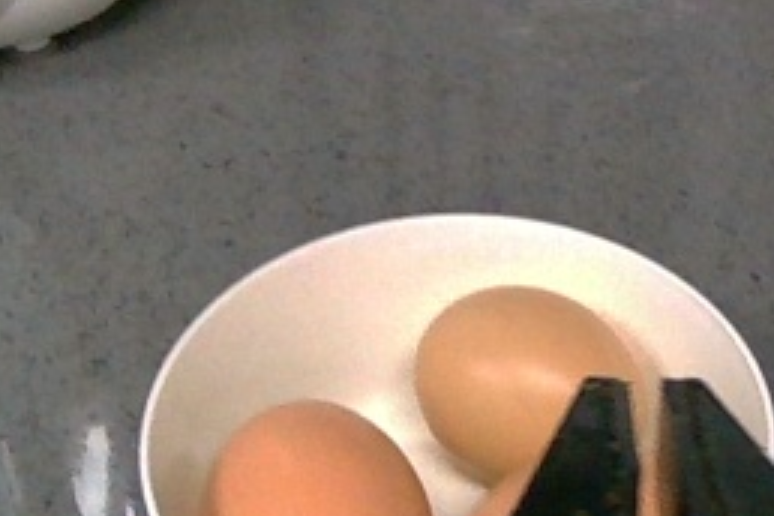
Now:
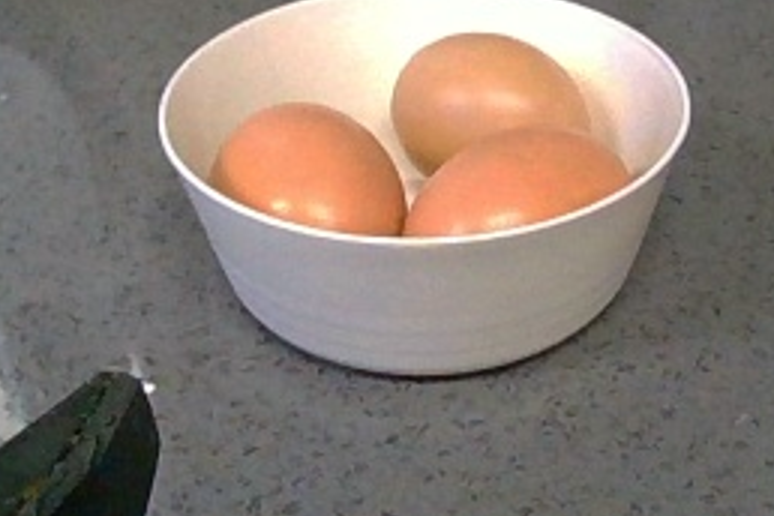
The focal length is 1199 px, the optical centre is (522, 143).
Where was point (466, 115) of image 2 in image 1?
[500, 401]
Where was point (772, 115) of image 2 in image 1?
out of view
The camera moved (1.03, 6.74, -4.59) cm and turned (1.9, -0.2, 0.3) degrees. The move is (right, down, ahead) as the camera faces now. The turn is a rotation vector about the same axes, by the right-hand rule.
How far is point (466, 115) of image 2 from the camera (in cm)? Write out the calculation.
In image 1: (500, 401)
Lens distortion: small
Corrected for the turn = (500, 401) rotated by (-1.9, 0.2, -0.3) degrees = (505, 443)
Disparity in y = 443 - 115 = 328 px
Pixels from centre = 443 - 143 = 300 px
Depth = (focal length * move down - pixels from centre * move ahead) / disparity = (1199 * 6.74 - 300 * (-4.59)) / 328 = (8081.26 - (-1377)) / 328 = 9458.26 / 328 = 28.8 cm
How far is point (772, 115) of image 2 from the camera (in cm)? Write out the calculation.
In image 1: out of view, so can't triangulate
Depth by eye ~ 36.0 cm
